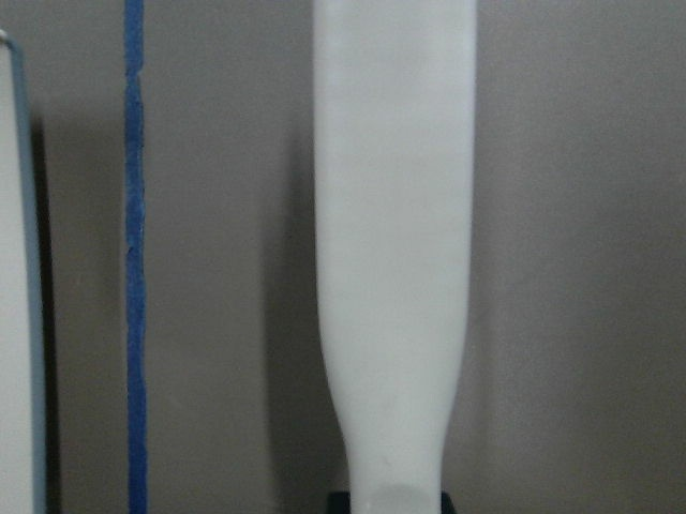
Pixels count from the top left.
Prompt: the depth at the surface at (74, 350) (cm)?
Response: The surface at (74, 350) sits about 25.2 cm away.

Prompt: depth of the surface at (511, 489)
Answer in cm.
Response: It's 24.3 cm away.

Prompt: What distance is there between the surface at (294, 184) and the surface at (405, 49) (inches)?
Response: My estimate is 5.3 in.

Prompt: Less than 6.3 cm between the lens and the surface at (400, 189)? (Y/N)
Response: N

